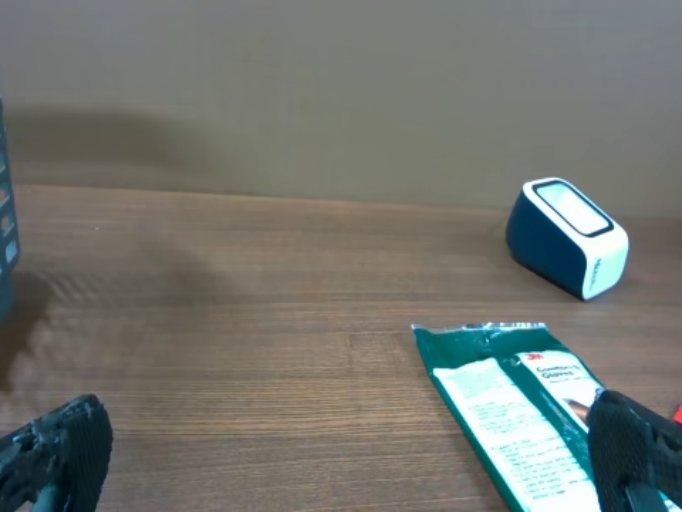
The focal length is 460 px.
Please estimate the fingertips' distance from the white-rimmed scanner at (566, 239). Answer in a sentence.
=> The white-rimmed scanner at (566, 239) is located 17.0 in from the end effector's fingertips.
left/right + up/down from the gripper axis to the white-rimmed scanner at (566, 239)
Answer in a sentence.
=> Aligning the claw with the white-rimmed scanner at (566, 239) in the gripper's own frame takes 8.6 in right and 4.6 in down.
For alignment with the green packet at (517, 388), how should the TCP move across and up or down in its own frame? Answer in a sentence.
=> The in-plane displacement from the gripper axis to the green packet at (517, 388) amounts to 4.7 in right and 6.2 in down.
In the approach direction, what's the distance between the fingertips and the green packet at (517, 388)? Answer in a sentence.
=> Depth-wise, along the approach, the green packet at (517, 388) lies in front of the fingers by 7.2 in.
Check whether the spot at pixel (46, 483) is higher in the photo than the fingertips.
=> No.
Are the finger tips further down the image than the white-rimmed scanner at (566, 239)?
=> Yes.
